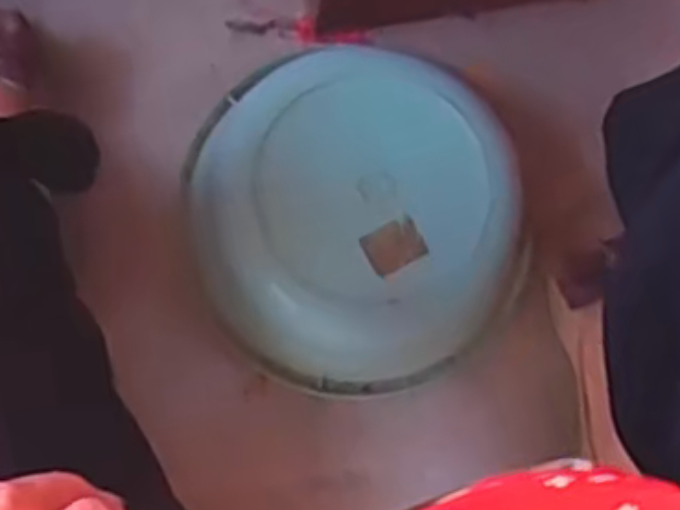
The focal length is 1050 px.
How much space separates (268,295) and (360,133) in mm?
118

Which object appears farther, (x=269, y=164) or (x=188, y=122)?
(x=188, y=122)

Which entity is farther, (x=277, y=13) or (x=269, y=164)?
(x=277, y=13)

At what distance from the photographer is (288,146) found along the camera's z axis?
0.66m

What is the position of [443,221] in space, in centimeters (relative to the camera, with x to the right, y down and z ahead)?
(6.5, -2.1, 67.5)

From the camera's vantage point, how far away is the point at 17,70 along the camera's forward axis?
704 millimetres

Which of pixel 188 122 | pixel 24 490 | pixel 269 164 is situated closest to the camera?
pixel 24 490

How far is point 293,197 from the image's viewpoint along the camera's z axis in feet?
2.15

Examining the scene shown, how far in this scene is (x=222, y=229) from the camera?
0.69 meters

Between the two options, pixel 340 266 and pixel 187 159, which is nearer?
pixel 340 266

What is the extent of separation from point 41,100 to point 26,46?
40 millimetres

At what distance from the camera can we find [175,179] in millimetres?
753

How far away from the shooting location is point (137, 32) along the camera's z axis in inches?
30.28

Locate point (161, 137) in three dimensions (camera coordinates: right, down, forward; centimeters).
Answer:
(-12.7, -8.4, 74.4)

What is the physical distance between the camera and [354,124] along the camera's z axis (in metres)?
0.66

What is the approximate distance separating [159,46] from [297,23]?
0.10 meters

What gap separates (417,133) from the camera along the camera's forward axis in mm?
677

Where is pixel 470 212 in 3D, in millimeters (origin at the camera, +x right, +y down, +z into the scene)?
(83, -27, 685)

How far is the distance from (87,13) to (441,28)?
26.1cm

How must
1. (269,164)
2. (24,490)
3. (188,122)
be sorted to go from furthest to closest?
(188,122)
(269,164)
(24,490)

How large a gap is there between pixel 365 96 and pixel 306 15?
0.14 metres

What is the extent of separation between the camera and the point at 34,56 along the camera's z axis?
71.2cm

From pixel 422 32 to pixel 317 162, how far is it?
0.18 m
